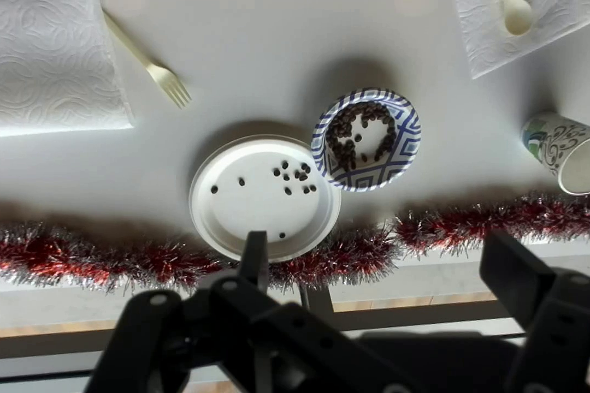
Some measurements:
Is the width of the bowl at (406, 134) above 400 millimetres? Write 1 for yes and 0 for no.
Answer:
0
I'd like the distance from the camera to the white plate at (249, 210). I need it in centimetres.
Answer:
Looks like 61.6 centimetres.
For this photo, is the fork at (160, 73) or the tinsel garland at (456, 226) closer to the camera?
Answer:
Closer: the fork
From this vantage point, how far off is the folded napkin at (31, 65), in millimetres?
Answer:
About 470 millimetres from the camera.
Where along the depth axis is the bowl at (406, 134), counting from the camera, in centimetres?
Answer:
Approximately 55.5 centimetres.
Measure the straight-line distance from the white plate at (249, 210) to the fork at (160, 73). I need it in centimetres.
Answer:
Close to 23.1 centimetres.
